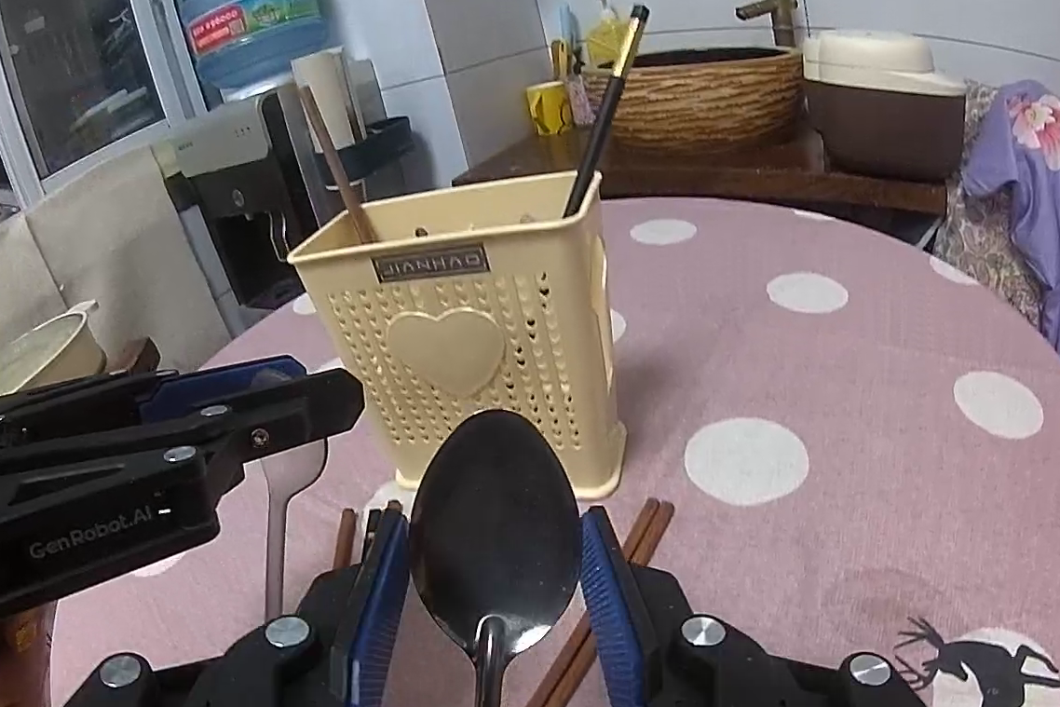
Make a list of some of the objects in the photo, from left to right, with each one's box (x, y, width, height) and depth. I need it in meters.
- cream plastic utensil basket: [289, 172, 337, 326], 0.243 m
- yellow mug: [525, 81, 50, 55], 1.079 m
- woven brown basin: [586, 48, 217, 102], 0.692 m
- brown and white container: [804, 32, 163, 151], 0.514 m

